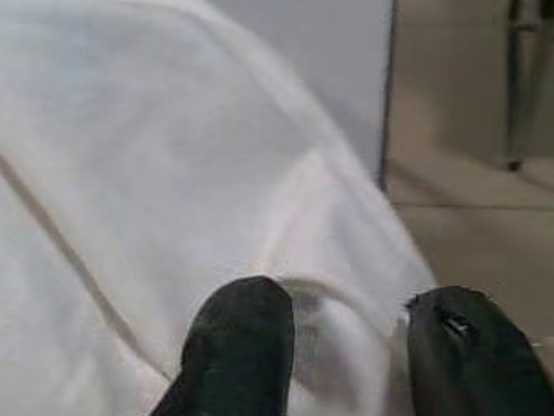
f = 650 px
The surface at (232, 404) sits 2.5 inches from the camera.
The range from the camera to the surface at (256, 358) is 2.9 inches.
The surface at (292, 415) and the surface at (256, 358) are 1.2 inches apart.
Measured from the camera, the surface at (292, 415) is 3.9 inches away.
